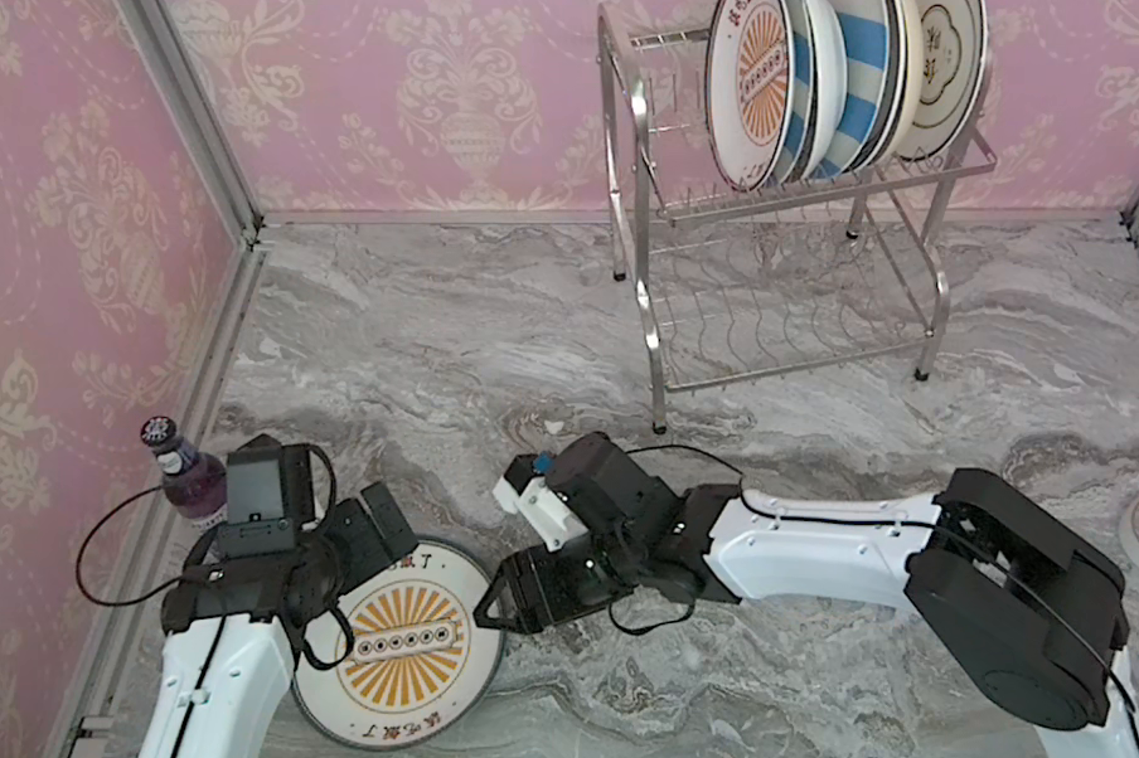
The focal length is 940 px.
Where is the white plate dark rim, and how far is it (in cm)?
(954, 14), 83.8 cm
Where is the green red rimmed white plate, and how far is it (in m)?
(916, 54), 0.773 m
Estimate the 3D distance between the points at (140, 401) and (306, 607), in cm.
54.6
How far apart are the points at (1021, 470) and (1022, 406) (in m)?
0.084
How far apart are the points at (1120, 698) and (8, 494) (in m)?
0.889
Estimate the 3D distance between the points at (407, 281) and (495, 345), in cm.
15.8
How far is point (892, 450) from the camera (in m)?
1.019
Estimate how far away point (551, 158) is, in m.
1.201
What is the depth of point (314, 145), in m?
1.192
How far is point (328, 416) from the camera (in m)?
1.046
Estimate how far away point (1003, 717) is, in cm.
84.2
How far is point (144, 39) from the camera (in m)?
1.022
